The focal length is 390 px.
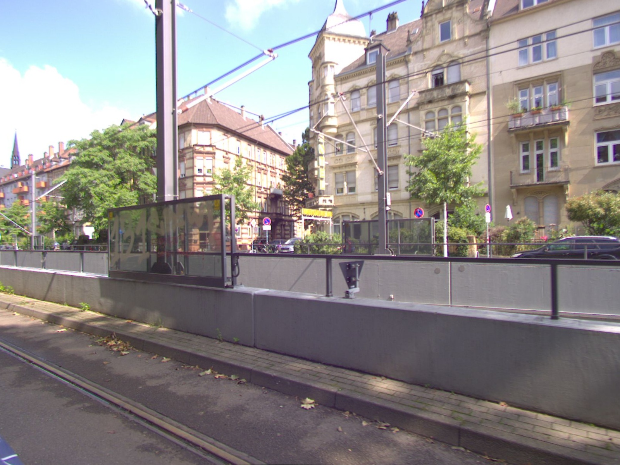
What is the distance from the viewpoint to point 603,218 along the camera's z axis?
2068 centimetres

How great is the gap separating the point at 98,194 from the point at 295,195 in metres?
26.2

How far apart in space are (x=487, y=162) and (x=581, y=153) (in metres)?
5.28

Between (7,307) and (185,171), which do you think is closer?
(7,307)

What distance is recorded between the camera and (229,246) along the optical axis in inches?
191

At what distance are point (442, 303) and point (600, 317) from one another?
343 centimetres

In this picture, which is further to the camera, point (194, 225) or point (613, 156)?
point (613, 156)

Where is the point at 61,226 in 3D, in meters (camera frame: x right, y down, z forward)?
(-33.72, -0.81, 50.26)

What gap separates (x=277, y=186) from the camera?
6300 centimetres

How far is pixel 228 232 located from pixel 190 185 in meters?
45.4

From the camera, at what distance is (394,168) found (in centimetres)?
3240

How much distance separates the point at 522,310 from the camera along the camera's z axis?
10024 mm

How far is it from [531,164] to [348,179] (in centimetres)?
1386

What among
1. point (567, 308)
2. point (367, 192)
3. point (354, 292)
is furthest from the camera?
point (367, 192)

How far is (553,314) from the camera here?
9692mm

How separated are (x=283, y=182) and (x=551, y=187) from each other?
34.7 metres

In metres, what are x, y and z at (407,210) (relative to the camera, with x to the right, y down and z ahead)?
(7.76, -1.72, 31.61)

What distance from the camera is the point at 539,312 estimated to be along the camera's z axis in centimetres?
982

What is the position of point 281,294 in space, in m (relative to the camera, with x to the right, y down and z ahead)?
(-1.10, 2.27, 14.51)

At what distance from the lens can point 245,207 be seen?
2938 cm

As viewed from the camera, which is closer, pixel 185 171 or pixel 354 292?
pixel 354 292

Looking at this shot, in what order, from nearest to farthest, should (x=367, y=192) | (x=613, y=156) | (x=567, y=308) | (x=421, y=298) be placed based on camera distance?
(x=567, y=308) < (x=421, y=298) < (x=613, y=156) < (x=367, y=192)

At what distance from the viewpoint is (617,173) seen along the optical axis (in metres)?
24.3
